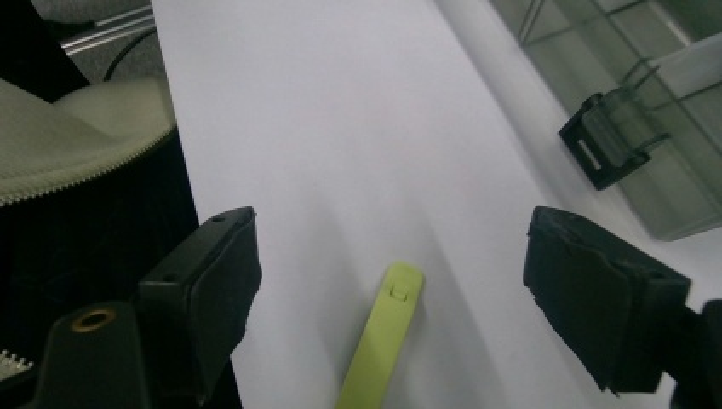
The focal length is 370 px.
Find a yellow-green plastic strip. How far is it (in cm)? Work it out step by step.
Location: (382, 339)
Edges: (362, 332), (401, 346)
Size in the image = √((401 − 362)² + (346 − 332)²) = 41 px
Physical size ≈ 1.3 cm
Distance = focal length × physical size ÷ size in the image = 370 × 1.3 ÷ 41 = 11.7 cm
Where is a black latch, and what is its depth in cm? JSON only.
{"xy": [607, 142], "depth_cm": 11.8}
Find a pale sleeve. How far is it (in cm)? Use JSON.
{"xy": [75, 135], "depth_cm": 19.7}
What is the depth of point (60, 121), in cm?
19.6
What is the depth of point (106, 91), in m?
0.293
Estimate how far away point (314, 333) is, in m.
0.130
